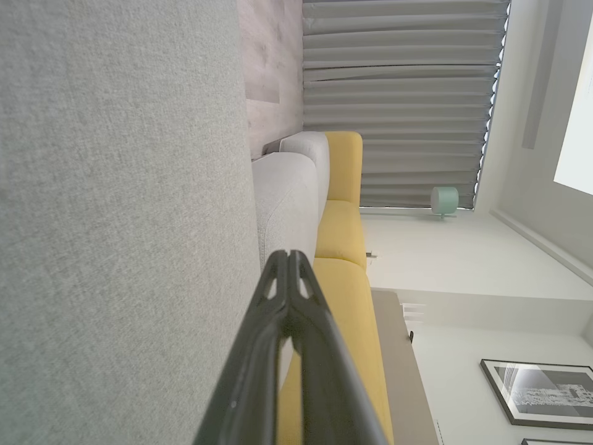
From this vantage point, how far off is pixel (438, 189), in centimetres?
314.0 cm
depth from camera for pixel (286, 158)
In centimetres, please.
135.3 cm
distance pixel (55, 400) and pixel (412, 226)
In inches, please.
128.3 in
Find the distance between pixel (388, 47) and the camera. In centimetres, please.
318.9 cm
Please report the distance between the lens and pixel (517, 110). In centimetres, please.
317.1 cm
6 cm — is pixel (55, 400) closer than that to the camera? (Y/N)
N
